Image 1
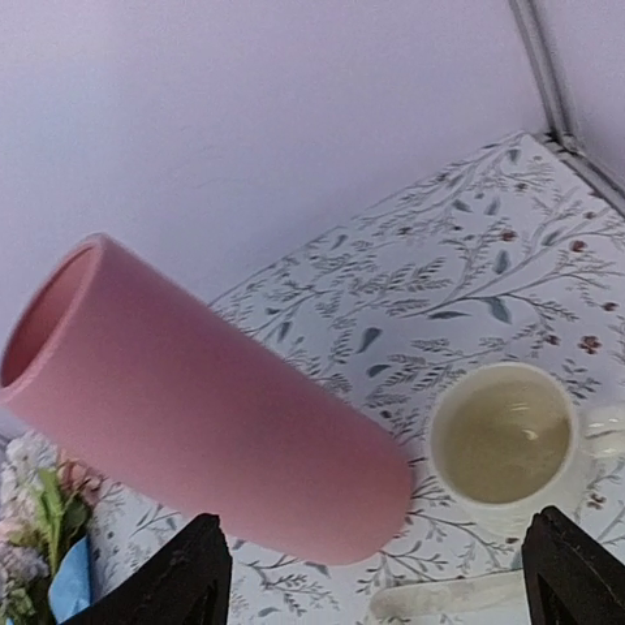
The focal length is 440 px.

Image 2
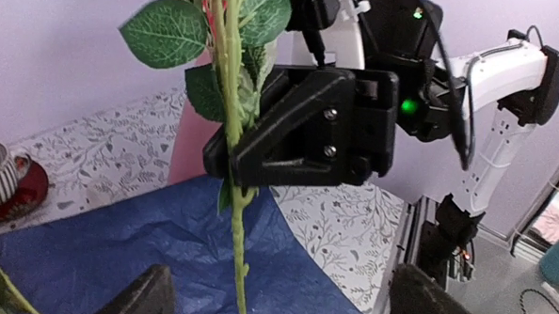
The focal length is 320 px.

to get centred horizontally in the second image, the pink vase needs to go right.
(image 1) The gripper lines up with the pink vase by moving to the left.
